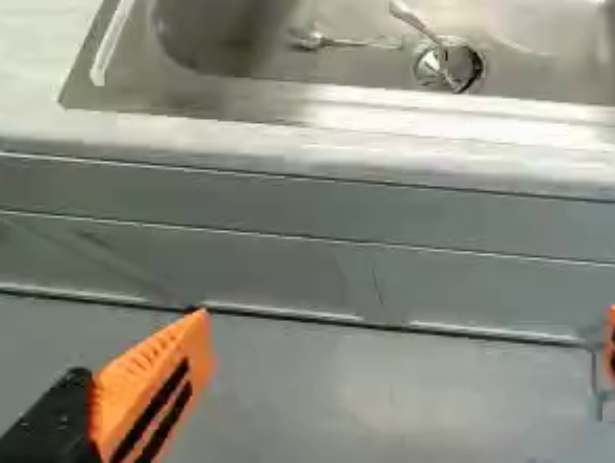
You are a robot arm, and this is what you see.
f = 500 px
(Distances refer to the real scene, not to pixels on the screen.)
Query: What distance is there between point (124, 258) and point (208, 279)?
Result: 12.7 centimetres
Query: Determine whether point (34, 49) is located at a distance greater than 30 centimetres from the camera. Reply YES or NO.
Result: YES
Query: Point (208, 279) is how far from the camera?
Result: 83.9 centimetres
